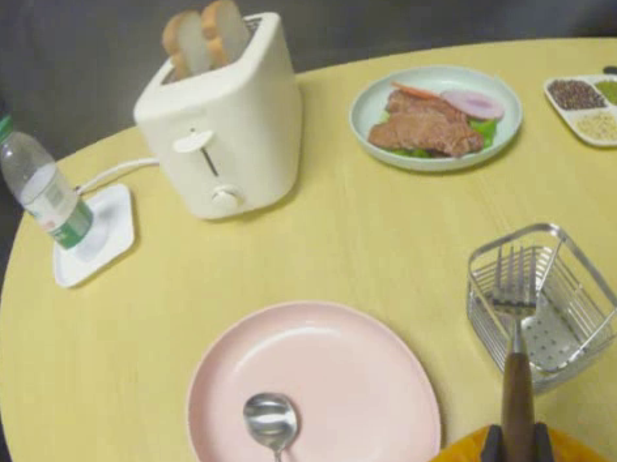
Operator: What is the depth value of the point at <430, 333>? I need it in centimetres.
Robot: It's about 32.5 cm away.
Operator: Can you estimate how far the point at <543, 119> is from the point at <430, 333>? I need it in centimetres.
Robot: roughly 34.6 cm
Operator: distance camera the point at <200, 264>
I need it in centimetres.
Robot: 43.6 cm.
